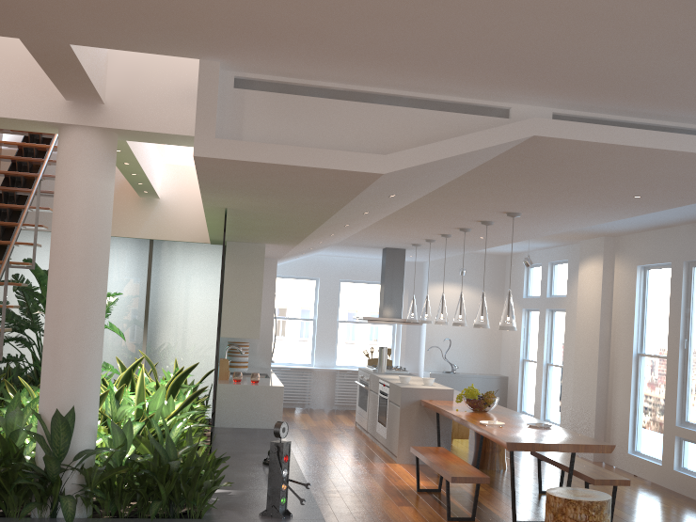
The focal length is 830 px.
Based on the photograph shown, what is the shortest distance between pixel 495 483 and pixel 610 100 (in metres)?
5.08

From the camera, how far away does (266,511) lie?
494 centimetres

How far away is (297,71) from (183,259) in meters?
5.58

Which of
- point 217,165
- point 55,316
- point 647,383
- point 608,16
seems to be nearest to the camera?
point 608,16

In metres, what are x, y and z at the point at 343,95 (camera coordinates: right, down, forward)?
(-0.02, -0.81, 4.11)

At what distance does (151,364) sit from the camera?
860 cm

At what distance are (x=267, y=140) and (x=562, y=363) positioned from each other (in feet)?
26.6

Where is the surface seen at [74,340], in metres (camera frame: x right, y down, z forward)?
(-1.54, 0.45, 4.80)

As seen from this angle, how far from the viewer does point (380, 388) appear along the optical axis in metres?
10.2

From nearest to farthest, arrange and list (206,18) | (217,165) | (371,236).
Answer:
(206,18), (217,165), (371,236)

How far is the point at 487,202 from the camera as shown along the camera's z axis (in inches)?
255

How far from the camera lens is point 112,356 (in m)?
9.04

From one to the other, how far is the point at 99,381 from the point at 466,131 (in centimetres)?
257

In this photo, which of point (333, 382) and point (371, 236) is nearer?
point (371, 236)

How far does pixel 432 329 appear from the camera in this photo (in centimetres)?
1355

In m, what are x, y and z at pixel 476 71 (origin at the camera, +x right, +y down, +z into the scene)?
(0.57, -0.84, 3.70)

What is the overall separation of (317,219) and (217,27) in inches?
110

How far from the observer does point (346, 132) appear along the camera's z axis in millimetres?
4062

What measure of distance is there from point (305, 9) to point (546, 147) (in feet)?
5.64

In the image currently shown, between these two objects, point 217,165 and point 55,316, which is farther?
point 55,316

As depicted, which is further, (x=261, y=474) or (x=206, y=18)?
(x=261, y=474)

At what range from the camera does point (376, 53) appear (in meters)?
3.56

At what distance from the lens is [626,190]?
17.9 ft
